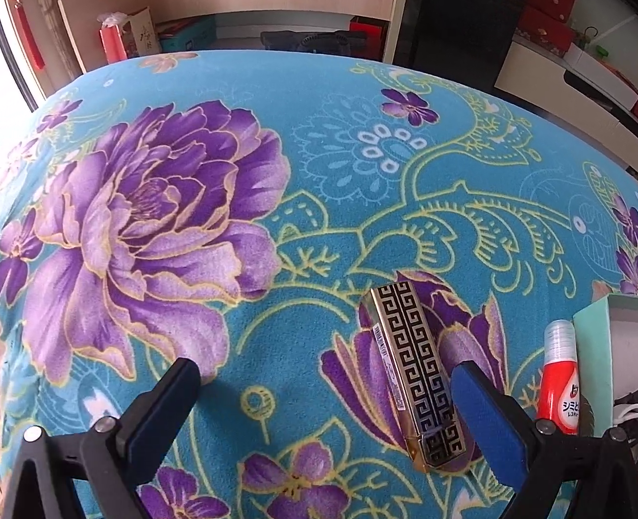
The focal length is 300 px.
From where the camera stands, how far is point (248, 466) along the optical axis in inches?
3.79

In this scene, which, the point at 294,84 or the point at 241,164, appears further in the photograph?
the point at 294,84

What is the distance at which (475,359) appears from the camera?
122 mm

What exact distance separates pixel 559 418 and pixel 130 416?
0.171m

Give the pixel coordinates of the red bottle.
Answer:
[558, 385]

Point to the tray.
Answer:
(594,314)

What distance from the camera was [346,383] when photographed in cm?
11.5

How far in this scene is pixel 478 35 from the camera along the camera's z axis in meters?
0.724

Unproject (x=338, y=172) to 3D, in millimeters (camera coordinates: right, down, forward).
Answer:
(11, -50, 167)

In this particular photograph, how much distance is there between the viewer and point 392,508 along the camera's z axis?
0.089m

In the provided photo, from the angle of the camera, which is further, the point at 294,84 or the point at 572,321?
the point at 294,84

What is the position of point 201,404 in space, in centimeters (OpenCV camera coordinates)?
(-4.9, 5.9, 10.7)

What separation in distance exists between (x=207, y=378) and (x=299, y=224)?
8.5 cm

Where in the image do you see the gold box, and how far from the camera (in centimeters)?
[417, 378], 10.9 centimeters

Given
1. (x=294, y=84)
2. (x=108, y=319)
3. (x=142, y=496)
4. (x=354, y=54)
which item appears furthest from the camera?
(x=354, y=54)

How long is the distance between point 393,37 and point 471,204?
757 mm

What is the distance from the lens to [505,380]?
117mm

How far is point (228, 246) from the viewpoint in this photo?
0.145 meters

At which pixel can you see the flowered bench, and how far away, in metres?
(267, 162), 0.170 metres

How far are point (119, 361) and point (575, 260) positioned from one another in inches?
10.72

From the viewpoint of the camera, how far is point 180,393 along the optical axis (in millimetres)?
92
